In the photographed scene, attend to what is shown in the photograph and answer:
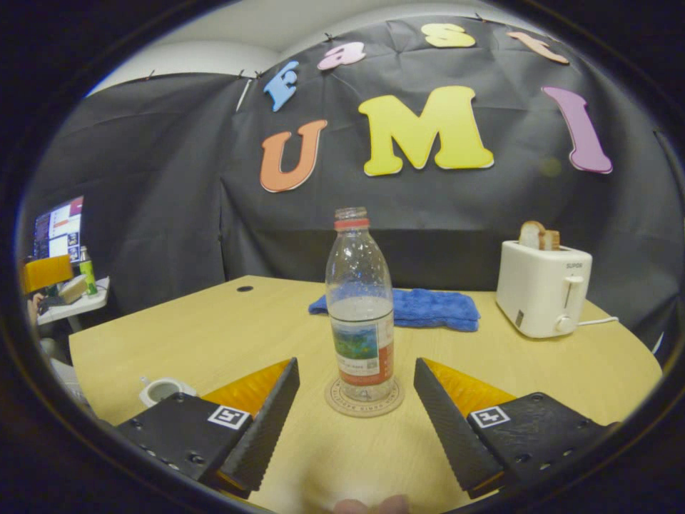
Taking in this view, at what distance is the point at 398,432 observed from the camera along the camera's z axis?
16.5cm

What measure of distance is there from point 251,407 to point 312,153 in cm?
85.4

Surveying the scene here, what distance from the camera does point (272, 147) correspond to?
894mm

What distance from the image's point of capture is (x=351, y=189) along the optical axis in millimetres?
682

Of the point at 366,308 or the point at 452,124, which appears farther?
the point at 452,124

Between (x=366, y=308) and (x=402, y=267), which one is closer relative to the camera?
(x=366, y=308)

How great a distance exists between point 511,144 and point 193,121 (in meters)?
1.611

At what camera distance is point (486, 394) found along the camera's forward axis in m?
0.077

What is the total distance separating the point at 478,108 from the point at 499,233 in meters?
0.407

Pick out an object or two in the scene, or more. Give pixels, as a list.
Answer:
- water bottle (360, 315)

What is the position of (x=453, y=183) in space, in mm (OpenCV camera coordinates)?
(282, -217, 515)

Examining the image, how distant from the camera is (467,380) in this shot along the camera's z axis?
96mm

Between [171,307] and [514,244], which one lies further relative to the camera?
[171,307]

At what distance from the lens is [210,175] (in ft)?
3.532

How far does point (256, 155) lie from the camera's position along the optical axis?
968mm

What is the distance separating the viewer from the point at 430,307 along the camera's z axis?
46.0cm

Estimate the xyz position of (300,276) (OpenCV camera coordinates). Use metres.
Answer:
(-0.158, 0.083, 0.854)

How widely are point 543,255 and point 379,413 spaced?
352 millimetres
